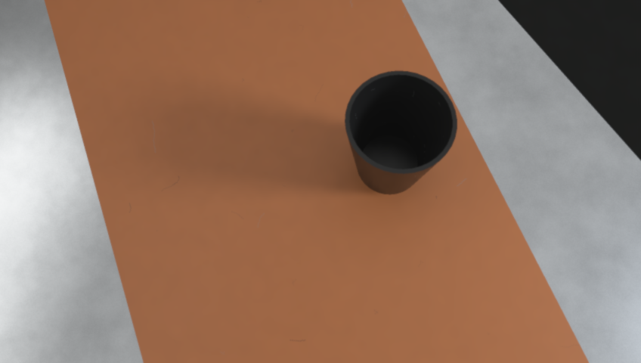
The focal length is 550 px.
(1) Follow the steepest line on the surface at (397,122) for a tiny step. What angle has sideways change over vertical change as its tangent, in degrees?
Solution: 8
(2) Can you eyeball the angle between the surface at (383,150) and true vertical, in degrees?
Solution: 90
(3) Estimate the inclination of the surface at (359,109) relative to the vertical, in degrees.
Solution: 8
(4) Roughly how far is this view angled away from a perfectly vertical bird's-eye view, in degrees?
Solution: 18
